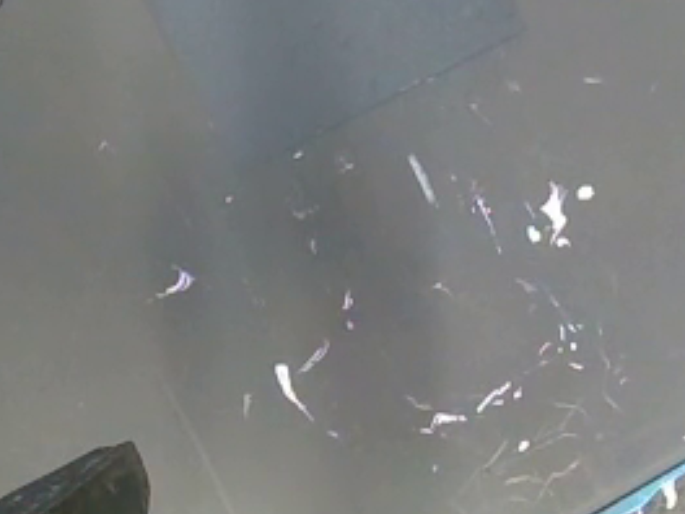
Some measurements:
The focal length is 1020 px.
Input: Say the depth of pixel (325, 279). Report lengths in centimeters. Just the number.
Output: 25.6
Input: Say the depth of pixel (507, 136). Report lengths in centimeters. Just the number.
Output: 25.8
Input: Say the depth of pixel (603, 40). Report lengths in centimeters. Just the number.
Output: 25.9
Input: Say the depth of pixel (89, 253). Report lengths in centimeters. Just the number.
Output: 25.2
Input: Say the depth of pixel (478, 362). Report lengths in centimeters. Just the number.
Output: 26.0
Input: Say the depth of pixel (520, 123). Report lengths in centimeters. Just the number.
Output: 25.8
